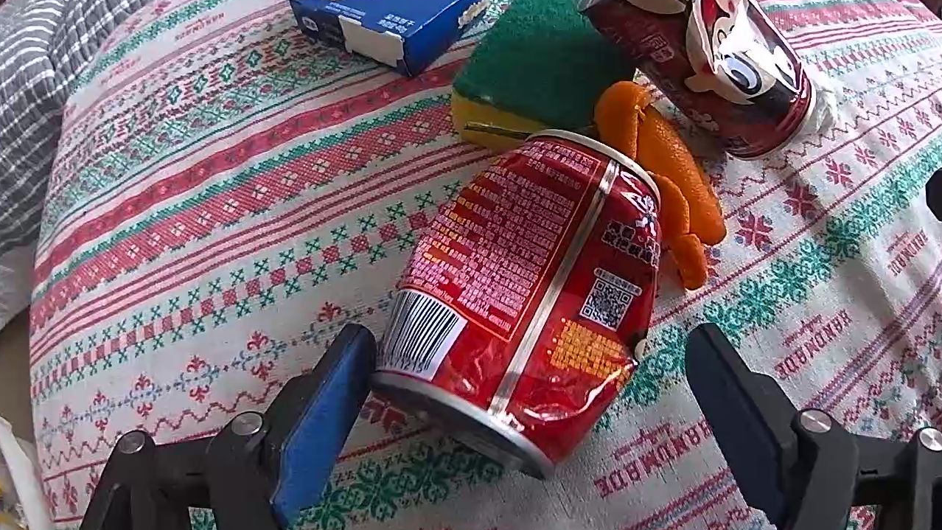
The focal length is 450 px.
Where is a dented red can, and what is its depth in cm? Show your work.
Position in the image: (534, 287)
Opposite edges: (421, 236), (638, 348)
Size in pixels = √((638 - 421)² + (348 - 236)²) = 244 px
Actual size ≈ 6.4 cm
Distance from the camera = focal length × actual size / size in pixels = 450 × 6.4 / 244 = 11.8 cm
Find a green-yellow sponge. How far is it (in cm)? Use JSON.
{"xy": [541, 66], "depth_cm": 16.0}
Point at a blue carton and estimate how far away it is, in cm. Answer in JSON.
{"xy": [390, 11], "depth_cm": 18.7}
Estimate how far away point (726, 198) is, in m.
0.17
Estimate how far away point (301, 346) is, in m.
0.13
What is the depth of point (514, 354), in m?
0.10
